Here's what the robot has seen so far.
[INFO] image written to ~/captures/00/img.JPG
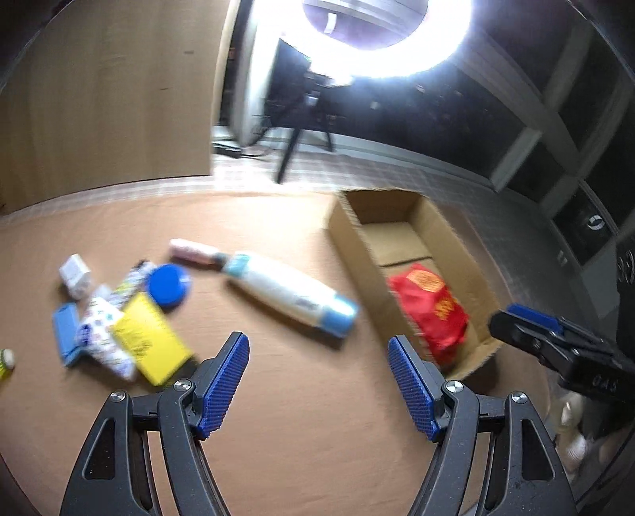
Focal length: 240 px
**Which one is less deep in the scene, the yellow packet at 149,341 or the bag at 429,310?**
yellow packet

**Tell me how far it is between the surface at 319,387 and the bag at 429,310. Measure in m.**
0.136

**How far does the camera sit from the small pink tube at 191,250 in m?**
0.241

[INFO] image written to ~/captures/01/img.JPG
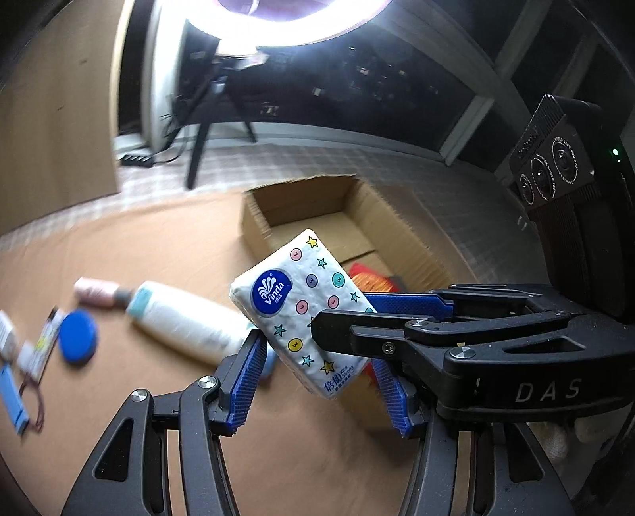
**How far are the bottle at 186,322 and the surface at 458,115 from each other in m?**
0.910

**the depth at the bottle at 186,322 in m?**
0.173

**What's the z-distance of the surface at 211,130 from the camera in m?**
0.367

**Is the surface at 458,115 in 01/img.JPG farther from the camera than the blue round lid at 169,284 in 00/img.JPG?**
yes

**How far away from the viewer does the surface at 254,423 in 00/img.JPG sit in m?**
0.178

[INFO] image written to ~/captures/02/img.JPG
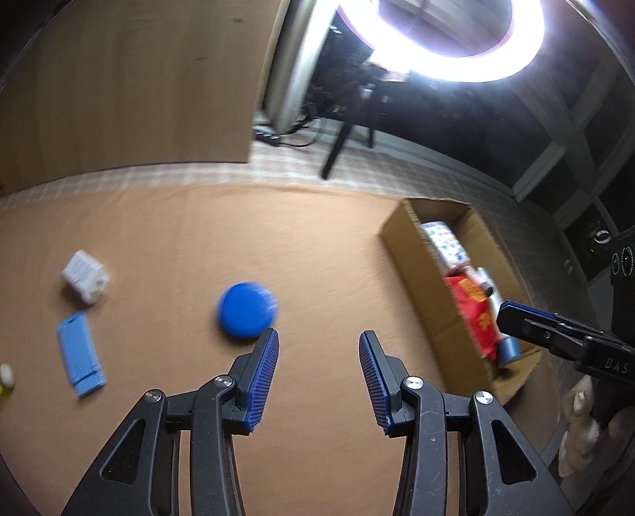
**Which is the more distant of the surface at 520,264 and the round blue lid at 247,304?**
surface at 520,264

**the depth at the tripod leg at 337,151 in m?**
0.323

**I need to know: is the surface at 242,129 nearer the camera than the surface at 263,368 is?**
no

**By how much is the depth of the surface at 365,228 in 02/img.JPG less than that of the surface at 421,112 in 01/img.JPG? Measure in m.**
0.238

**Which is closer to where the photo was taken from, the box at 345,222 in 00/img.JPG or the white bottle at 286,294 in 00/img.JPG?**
white bottle

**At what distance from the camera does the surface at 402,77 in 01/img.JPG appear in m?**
0.429

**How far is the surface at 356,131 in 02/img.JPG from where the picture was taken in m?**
0.436

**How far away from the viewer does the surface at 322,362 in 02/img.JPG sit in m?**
0.202

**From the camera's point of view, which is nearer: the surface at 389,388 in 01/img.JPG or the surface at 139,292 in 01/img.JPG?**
surface at 389,388 in 01/img.JPG

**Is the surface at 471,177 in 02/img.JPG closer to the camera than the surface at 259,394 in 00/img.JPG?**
no

